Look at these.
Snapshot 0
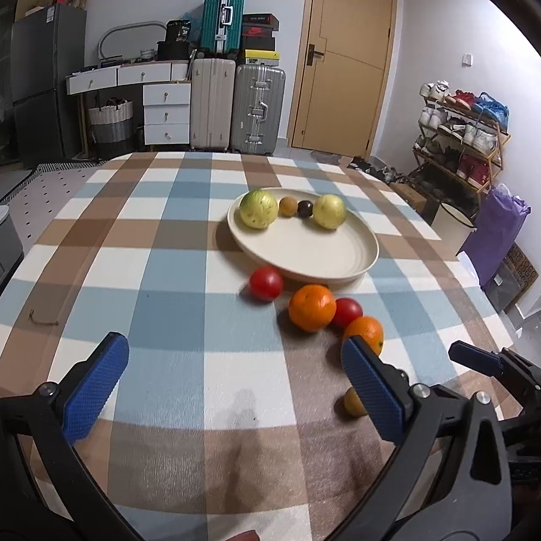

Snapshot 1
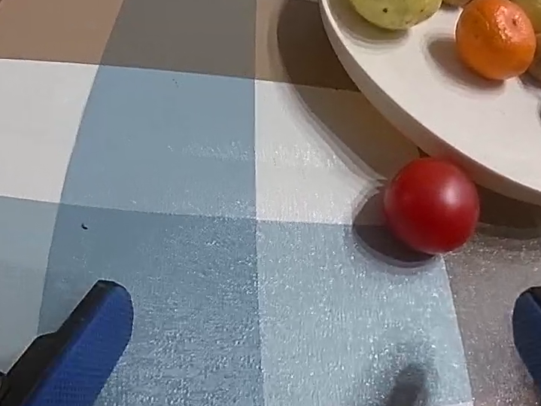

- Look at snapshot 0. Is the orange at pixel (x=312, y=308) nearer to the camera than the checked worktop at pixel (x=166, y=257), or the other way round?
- The orange.
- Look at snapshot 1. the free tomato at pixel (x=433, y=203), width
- About 1.2 inches.
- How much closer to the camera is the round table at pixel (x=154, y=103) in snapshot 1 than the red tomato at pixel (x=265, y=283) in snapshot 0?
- 2.5 inches.
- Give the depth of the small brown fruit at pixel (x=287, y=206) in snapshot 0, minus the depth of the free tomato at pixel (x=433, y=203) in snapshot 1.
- 8.4 inches.
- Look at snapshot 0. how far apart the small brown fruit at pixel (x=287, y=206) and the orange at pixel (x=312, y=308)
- About 7.5 inches.
